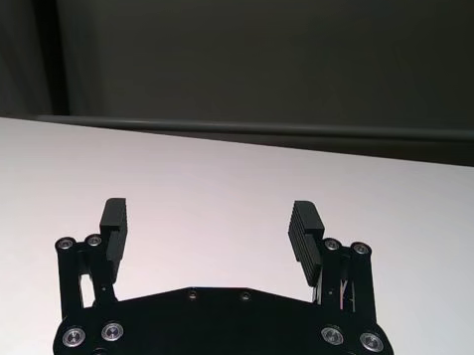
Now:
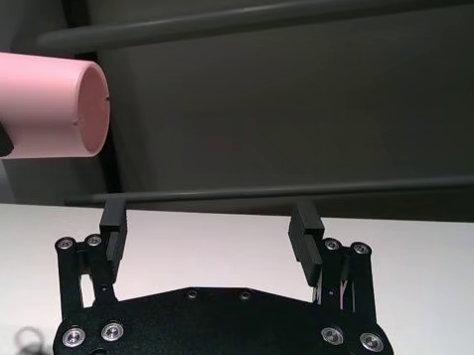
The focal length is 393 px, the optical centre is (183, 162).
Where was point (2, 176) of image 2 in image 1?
out of view
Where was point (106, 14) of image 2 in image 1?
out of view
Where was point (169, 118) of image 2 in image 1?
[126, 33]
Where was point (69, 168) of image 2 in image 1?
[10, 78]
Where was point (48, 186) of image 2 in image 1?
out of view
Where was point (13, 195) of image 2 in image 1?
out of view
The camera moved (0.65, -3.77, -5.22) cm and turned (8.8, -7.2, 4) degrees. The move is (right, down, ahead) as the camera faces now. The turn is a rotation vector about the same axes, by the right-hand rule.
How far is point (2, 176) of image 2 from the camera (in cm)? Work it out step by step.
In image 1: out of view, so can't triangulate
Depth ≈ 70.0 cm
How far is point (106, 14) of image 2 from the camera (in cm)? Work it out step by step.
In image 1: out of view, so can't triangulate
Depth ≈ 91.9 cm
